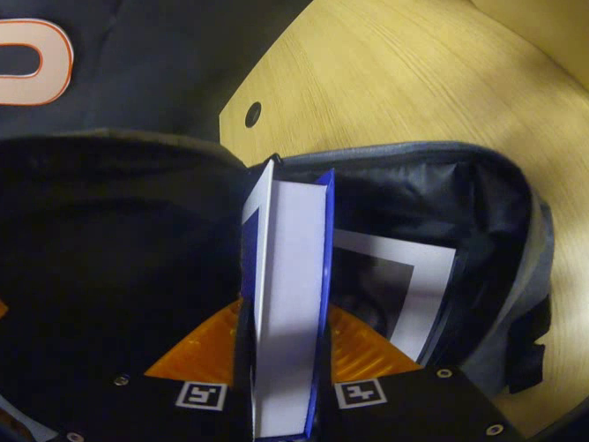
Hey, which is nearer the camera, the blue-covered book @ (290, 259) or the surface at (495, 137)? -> The blue-covered book @ (290, 259).
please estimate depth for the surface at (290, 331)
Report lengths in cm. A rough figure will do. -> 12 centimeters.
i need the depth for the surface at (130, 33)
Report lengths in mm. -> 336 millimeters.
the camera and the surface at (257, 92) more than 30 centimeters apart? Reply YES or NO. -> YES.
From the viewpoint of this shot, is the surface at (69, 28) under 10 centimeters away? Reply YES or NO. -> NO.
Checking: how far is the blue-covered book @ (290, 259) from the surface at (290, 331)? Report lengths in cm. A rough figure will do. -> 4 centimeters.
